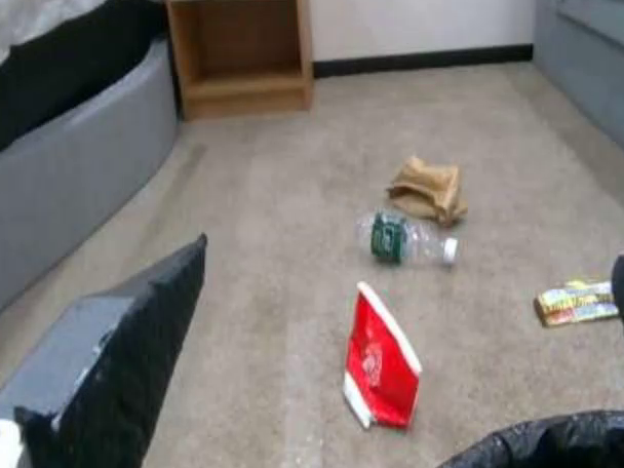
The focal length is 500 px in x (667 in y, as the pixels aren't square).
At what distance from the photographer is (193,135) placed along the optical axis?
1.52m

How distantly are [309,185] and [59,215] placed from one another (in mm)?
508

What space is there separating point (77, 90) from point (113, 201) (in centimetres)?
18.8

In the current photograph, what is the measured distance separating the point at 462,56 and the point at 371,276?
120.9cm

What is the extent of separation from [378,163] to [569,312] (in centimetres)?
60.2

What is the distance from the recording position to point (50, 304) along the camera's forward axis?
0.90m

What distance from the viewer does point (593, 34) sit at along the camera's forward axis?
1.24 m

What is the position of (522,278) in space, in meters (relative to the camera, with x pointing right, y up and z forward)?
(0.354, -0.055, 0.799)

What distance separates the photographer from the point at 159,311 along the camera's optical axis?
4.69 inches

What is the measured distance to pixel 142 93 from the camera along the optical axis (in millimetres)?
1267

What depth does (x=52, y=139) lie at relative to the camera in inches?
39.51

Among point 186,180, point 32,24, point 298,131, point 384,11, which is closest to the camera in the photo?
point 32,24

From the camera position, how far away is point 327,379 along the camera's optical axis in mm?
688

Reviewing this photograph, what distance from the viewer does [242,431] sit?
2.100ft

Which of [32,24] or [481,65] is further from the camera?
[481,65]

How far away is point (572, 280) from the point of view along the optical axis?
78.2 cm

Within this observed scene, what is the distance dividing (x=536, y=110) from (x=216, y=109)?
38.56 inches

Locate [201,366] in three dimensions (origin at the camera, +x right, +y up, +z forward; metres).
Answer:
(-0.156, -0.145, 0.743)

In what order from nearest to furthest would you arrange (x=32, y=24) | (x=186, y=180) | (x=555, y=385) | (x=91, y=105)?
(x=555, y=385)
(x=32, y=24)
(x=91, y=105)
(x=186, y=180)

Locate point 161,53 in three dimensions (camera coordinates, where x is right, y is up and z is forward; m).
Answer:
(-0.418, 0.382, 1.492)

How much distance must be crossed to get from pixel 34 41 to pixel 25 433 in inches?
42.49

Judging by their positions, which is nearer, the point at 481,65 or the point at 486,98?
the point at 486,98

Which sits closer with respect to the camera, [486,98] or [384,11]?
[486,98]
